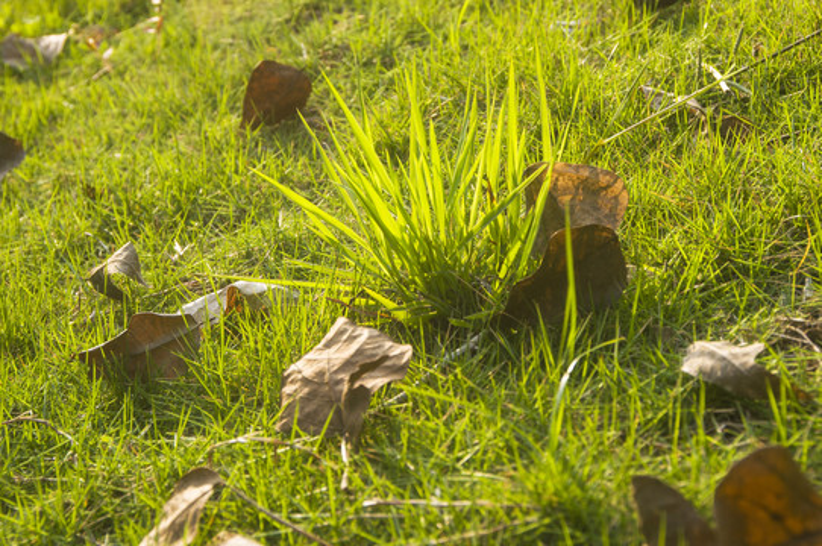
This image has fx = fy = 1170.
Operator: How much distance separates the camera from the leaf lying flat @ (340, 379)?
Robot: 80.6 centimetres
